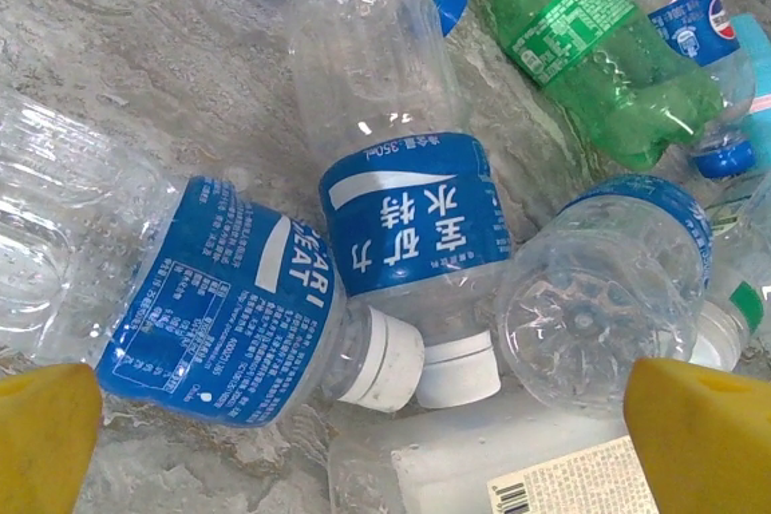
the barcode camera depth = 6.0 inches
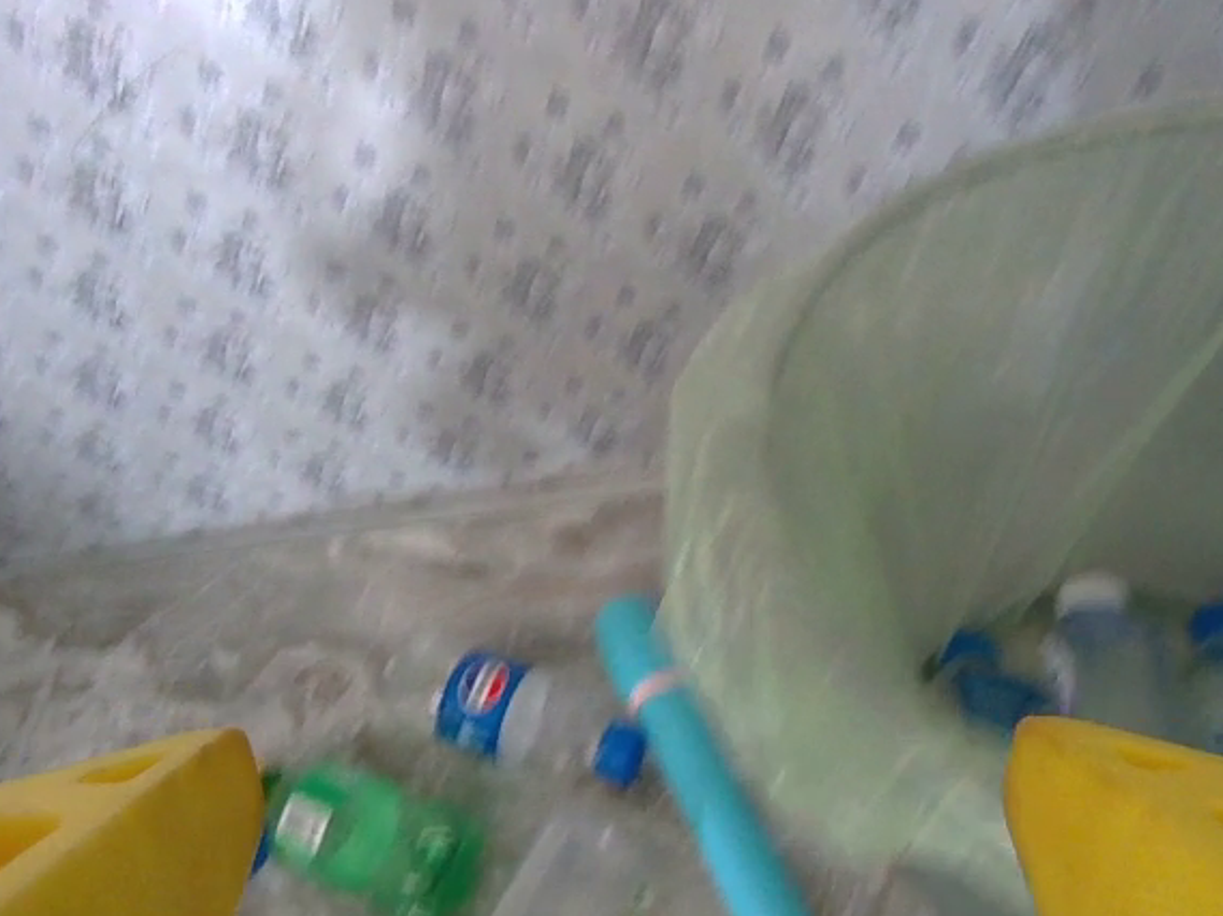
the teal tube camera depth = 14.9 inches
